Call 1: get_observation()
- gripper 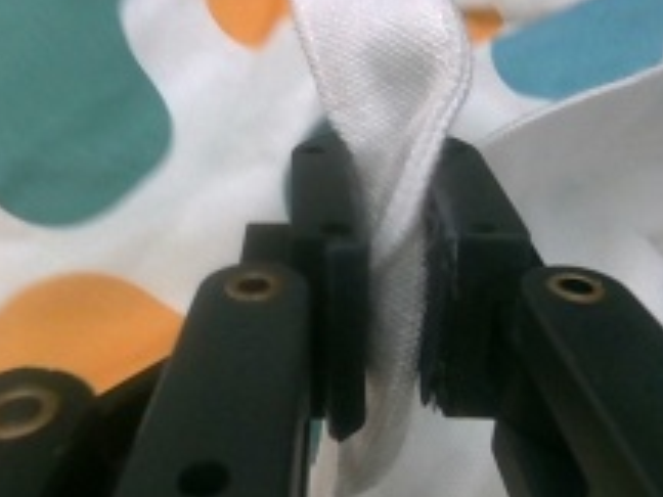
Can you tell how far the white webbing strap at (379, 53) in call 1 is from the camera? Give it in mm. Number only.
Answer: 103
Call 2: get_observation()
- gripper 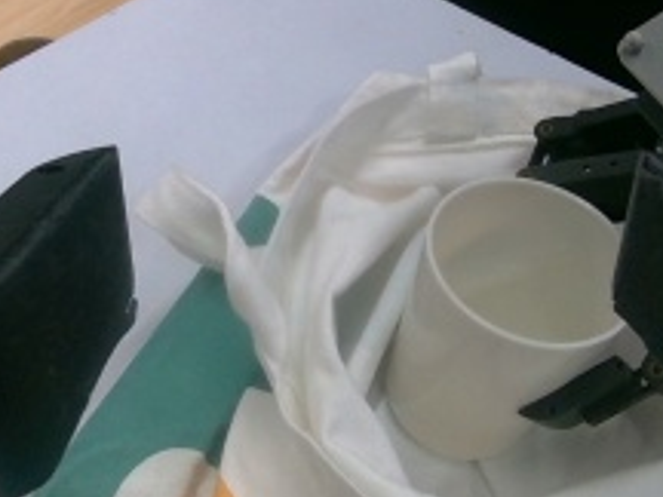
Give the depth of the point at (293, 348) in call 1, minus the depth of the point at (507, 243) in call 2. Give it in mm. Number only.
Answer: -193
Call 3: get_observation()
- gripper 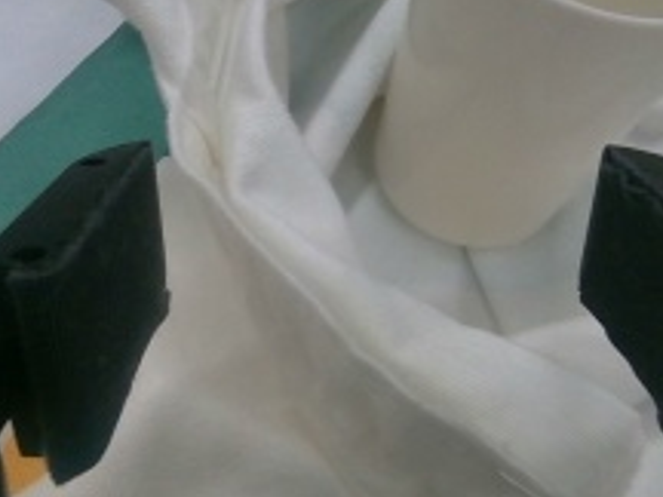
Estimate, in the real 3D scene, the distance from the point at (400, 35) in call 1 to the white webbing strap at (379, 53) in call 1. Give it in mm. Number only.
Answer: 4
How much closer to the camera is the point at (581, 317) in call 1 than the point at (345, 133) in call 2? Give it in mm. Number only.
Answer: 219
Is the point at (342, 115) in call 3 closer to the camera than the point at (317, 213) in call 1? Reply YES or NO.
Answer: NO.
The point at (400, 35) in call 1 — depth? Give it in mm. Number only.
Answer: 102
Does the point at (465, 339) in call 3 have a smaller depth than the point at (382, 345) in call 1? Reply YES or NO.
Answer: NO.
